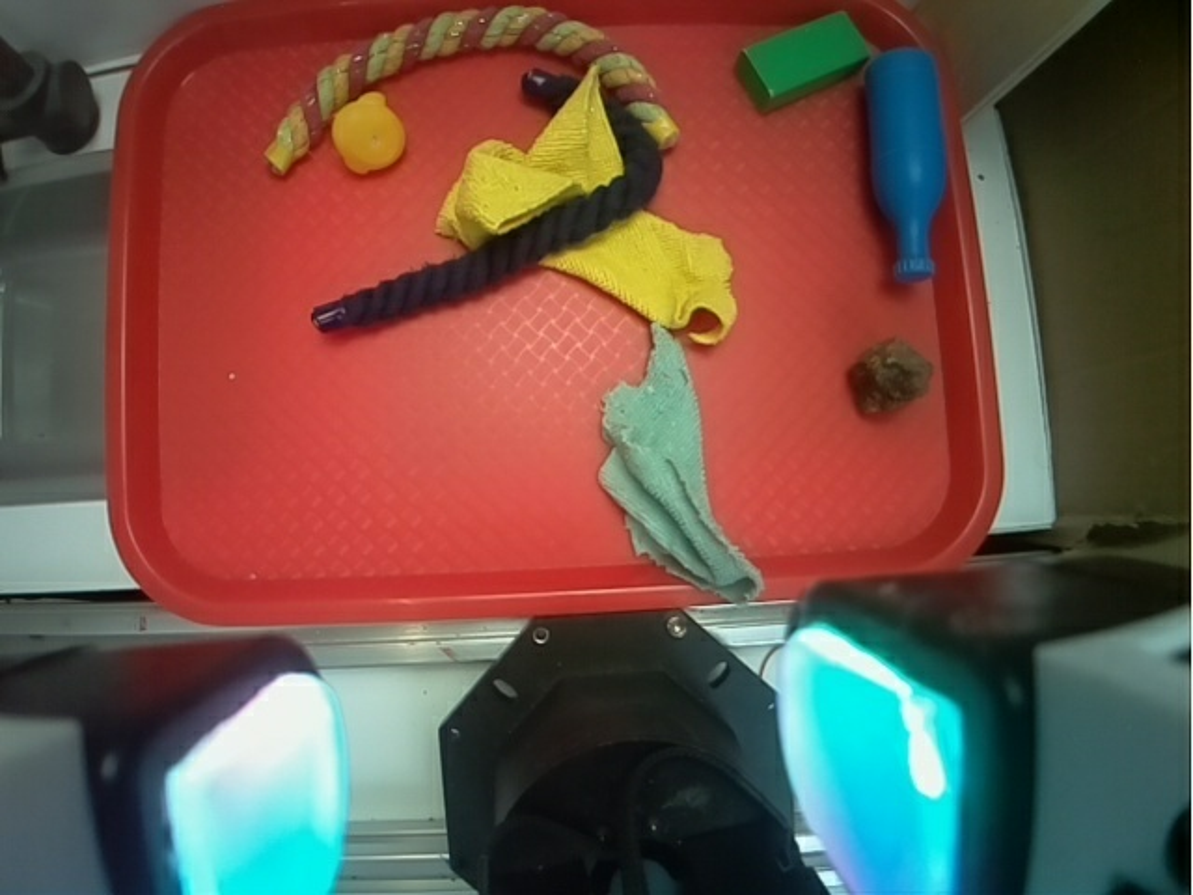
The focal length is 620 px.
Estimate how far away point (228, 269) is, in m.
0.28
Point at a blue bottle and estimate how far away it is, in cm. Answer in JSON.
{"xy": [905, 157], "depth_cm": 27.0}
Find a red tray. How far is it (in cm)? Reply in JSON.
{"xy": [468, 541], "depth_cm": 27.7}
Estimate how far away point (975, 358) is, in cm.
27.5
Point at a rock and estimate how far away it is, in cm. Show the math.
Pixel: (893, 373)
Opposite edges: (853, 397), (924, 356)
Apparent span = sqrt((924 - 853)**2 + (397 - 356)**2) = 82 px
True span ~ 3.6 cm
Depth = focal length * true span / apparent span = 620 * 3.6 / 82 = 27.2 cm
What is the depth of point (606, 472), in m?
0.27
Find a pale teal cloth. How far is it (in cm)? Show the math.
Pixel: (670, 476)
Opposite edges: (609, 494), (704, 461)
Apparent span = sqrt((704 - 609)**2 + (494 - 461)**2) = 101 px
True span ~ 4.4 cm
Depth = focal length * true span / apparent span = 620 * 4.4 / 101 = 27.0 cm
